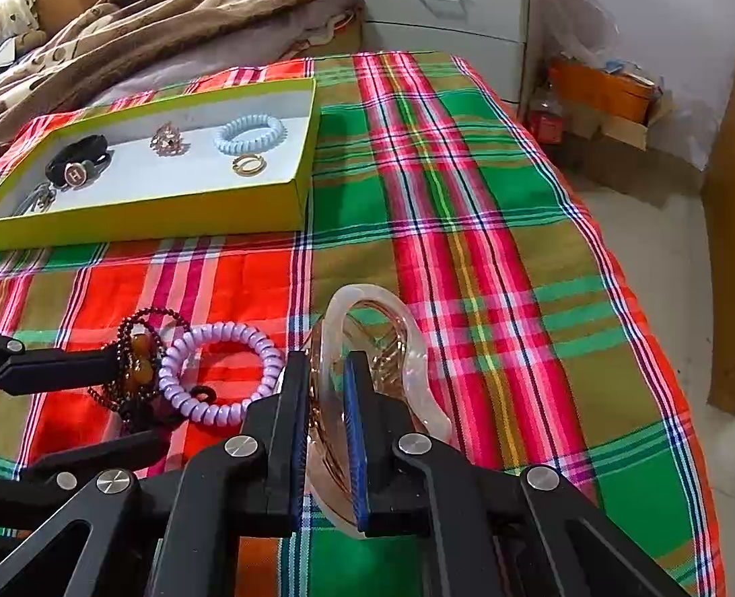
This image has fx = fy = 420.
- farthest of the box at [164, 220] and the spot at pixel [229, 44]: The spot at pixel [229, 44]
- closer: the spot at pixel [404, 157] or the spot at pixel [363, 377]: The spot at pixel [363, 377]
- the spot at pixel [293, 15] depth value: 69cm
